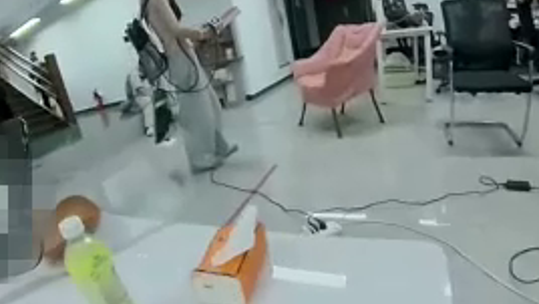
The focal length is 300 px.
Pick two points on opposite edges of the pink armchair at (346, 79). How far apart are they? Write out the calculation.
Actual span ≈ 65.1 cm
Opposite edges: (296, 81), (375, 79)
Span in the image = sqrt((375 - 296)^2 + (81 - 79)^2) = 79 px
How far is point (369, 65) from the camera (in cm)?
226.0
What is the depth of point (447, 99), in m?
2.738
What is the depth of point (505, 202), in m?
1.151
